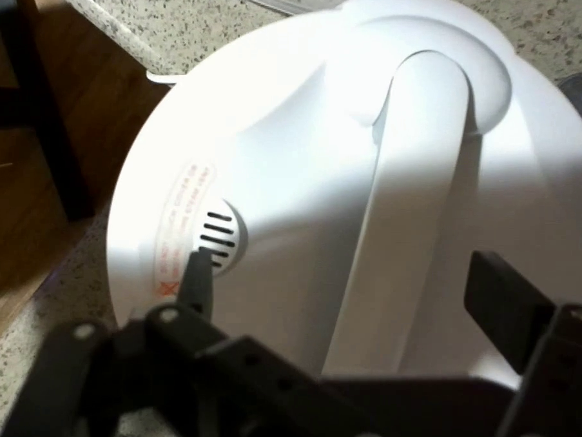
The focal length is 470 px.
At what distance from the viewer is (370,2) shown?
217 millimetres

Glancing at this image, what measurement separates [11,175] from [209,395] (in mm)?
1402

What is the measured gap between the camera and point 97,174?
4.377ft

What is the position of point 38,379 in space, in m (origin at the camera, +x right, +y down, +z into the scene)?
(-0.049, 0.031, 0.088)

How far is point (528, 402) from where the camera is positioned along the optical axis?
82mm

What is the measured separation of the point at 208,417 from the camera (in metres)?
0.10

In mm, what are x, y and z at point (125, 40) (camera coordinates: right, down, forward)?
(-157, -168, 436)

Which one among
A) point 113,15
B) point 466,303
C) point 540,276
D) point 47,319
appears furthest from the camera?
point 47,319

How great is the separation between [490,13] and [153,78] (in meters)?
0.33

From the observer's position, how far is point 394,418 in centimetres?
8.7

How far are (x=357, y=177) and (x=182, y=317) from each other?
5.21 inches

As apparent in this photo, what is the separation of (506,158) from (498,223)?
0.03 meters

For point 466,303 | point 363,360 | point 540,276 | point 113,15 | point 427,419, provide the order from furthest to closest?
point 113,15 → point 540,276 → point 363,360 → point 466,303 → point 427,419

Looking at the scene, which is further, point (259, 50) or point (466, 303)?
point (259, 50)

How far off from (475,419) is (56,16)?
1.46 metres

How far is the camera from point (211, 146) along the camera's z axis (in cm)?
21.4

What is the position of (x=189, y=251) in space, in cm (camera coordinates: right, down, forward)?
(-4.9, 1.6, 22.3)

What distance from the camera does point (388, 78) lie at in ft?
0.67

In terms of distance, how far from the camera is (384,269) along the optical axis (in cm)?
19.7

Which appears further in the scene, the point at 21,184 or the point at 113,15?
the point at 21,184

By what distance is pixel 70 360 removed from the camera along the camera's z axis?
94mm

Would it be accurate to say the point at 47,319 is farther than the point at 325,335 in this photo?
Yes

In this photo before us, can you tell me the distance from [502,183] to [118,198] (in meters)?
0.18
